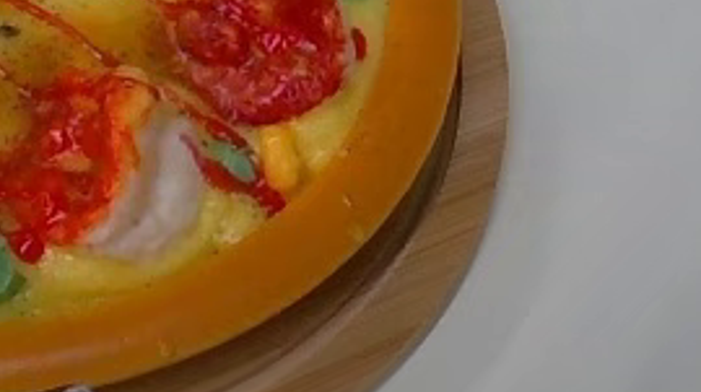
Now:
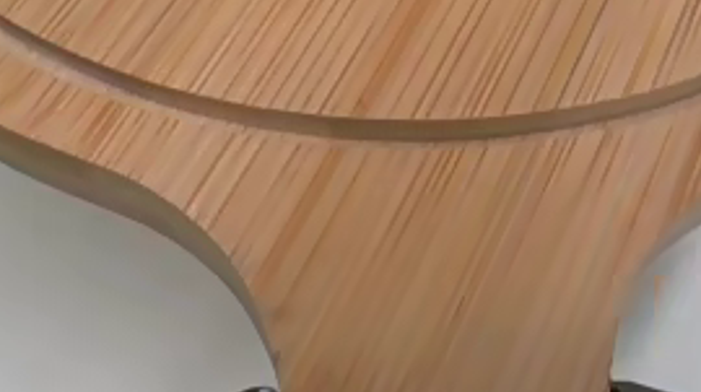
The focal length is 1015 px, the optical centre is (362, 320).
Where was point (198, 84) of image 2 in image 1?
out of view
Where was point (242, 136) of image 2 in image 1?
out of view
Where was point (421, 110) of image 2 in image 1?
out of view
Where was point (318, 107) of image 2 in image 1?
out of view
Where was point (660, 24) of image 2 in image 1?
out of view
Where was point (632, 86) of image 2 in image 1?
out of view
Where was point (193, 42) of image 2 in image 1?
out of view
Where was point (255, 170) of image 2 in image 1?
out of view
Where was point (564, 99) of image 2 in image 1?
out of view
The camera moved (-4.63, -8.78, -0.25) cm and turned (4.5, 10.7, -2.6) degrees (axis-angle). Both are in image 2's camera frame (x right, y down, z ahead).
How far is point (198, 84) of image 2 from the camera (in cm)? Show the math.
Match in image 1: out of view, so can't triangulate
Estimated depth ≈ 11.4 cm
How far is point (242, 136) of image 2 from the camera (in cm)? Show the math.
Match in image 1: out of view, so can't triangulate
Estimated depth ≈ 11.2 cm
